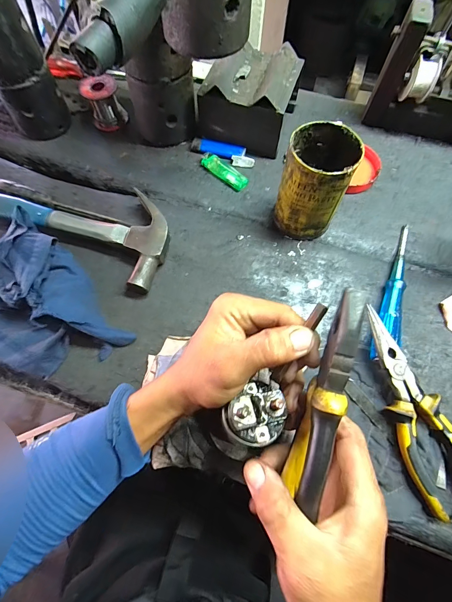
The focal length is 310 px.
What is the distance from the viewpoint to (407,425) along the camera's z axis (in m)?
0.284

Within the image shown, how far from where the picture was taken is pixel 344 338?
0.623ft

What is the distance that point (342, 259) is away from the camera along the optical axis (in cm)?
39.3

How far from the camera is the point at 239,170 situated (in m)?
0.449

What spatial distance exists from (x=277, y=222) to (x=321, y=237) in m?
0.062

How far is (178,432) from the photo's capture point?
1.007 ft

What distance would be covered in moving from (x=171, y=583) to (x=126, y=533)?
11.0cm

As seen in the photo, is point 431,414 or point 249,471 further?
point 431,414

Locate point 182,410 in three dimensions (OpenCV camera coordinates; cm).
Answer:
(-3.6, 9.1, 25.6)

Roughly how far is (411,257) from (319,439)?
301 mm

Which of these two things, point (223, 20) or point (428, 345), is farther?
point (428, 345)

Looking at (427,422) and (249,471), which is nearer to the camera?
(249,471)

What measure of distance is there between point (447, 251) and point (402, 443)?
25.8 cm

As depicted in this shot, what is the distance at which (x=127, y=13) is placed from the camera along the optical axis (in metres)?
0.183

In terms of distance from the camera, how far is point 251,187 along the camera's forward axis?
43.5 centimetres

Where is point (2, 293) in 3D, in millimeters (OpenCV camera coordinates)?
(-233, -7, 320)

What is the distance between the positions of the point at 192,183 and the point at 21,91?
0.836 feet

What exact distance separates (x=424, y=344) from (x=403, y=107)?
35.3 cm

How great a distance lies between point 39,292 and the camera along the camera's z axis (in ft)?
1.069

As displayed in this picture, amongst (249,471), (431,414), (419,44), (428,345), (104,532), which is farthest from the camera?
(104,532)

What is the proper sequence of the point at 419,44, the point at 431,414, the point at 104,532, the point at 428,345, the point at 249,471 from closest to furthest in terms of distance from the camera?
the point at 249,471, the point at 431,414, the point at 428,345, the point at 419,44, the point at 104,532

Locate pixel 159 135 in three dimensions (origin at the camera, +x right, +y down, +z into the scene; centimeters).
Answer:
(-9.9, -24.7, 45.6)

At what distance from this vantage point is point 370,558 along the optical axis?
7.15 inches
